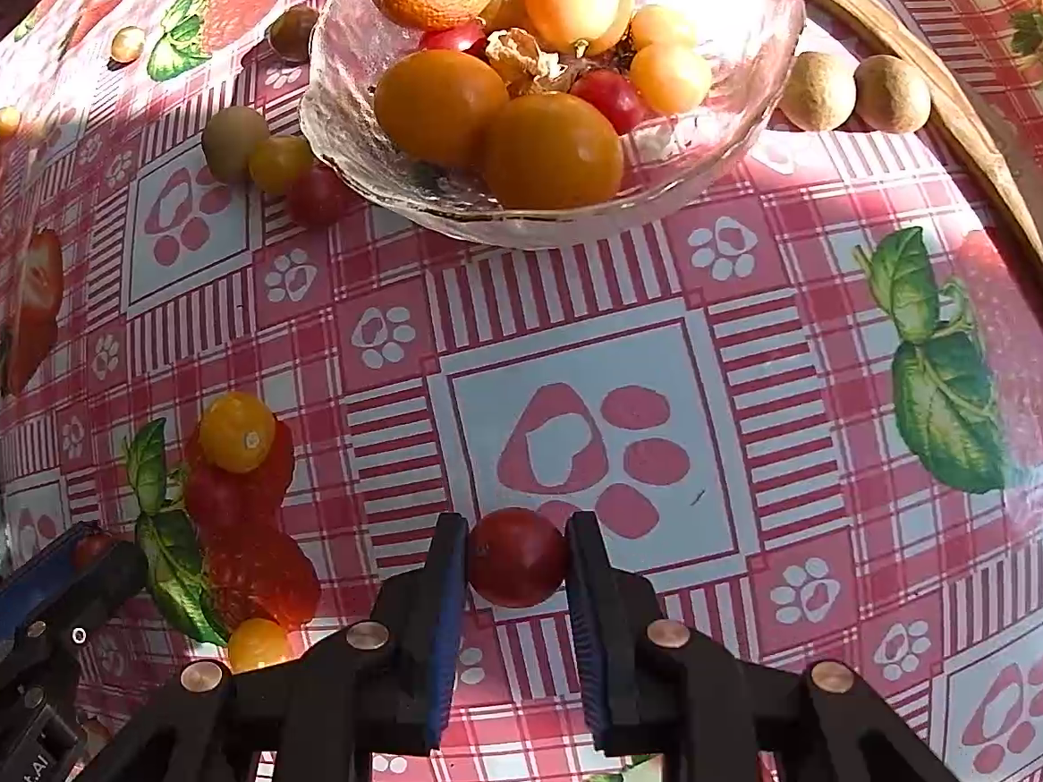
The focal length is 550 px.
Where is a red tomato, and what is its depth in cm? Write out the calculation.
Location: (519, 555)
Edges: (517, 508), (517, 607)
Apparent span = 607 - 508 = 99 px
True span ≈ 2.2 cm
Depth = focal length × true span / apparent span = 550 × 2.2 / 99 = 12.2 cm
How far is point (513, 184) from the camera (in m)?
0.125
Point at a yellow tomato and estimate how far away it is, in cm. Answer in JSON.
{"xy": [236, 425], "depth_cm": 14.4}
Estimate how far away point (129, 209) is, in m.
0.191
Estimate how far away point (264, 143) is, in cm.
15.5
